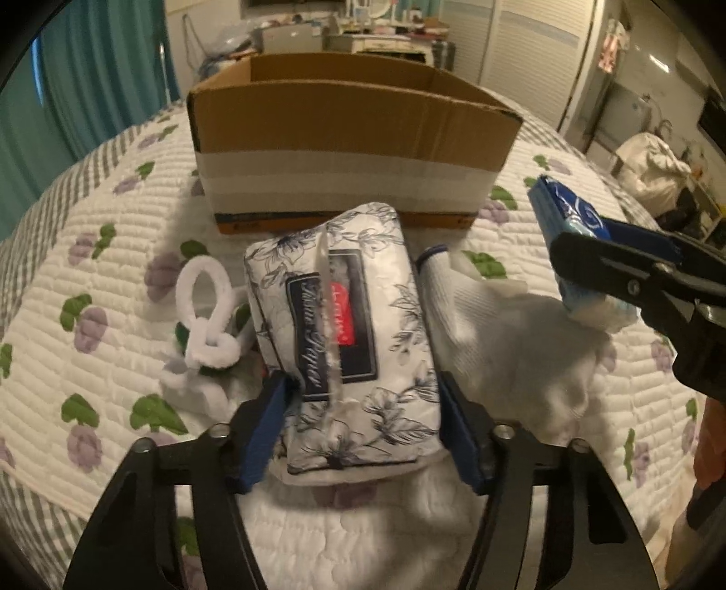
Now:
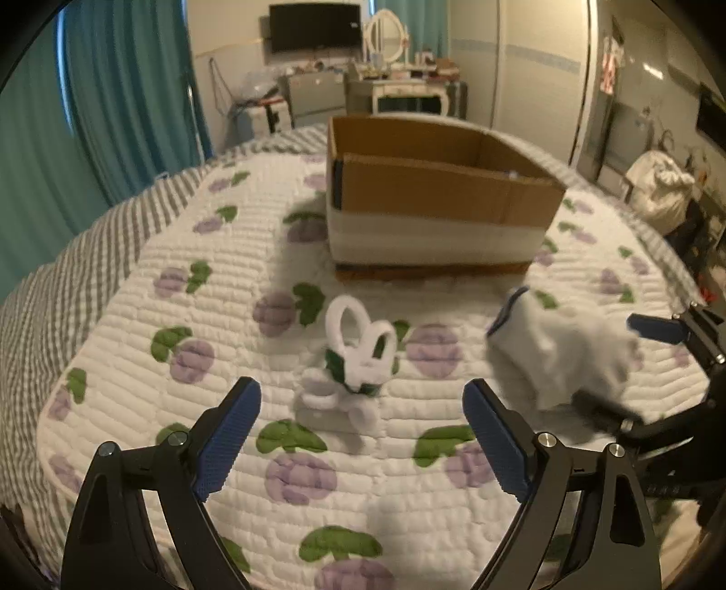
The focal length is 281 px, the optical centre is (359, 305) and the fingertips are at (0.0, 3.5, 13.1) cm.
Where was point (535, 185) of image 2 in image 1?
[469, 108]
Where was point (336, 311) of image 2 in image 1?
[188, 276]
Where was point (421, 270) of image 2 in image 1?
[316, 219]
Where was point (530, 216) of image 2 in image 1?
[467, 151]
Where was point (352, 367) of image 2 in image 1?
[192, 345]
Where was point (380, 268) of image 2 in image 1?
[265, 218]
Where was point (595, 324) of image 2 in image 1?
[546, 304]
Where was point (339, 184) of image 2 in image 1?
[195, 120]
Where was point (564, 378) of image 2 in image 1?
[481, 381]
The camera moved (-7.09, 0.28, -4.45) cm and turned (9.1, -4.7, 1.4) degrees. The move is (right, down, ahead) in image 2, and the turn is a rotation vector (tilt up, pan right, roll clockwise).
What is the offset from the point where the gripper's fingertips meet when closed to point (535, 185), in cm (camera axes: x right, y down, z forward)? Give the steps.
Match in image 1: (469, 108)
Lens distortion: too large to triangulate
Depth by eye: about 18.5 cm
Right of the camera: about 14.6 cm
Down from the camera: about -10.0 cm
Offset = (right, down, depth) - fingertips = (14.6, -10.0, 18.5) - (0.0, 3.5, 13.1) = (14.6, -13.5, 5.4) cm
Between the fingers? no
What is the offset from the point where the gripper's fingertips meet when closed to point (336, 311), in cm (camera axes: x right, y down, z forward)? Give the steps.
Match in image 1: (188, 276)
Lens distortion: too large to triangulate
Depth by eye: about 19.0 cm
Right of the camera = (x - centre x) * depth / focal length = (336 - 359) * 19.0 / 281 = -1.6 cm
Down from the camera = (y - centre y) * depth / focal length = (311 - 305) * 19.0 / 281 = 0.4 cm
Offset = (right, down, depth) - fingertips = (-1.6, 0.4, 19.0) - (0.0, 3.5, 13.1) = (-1.6, -3.1, 5.9) cm
Between the fingers? no
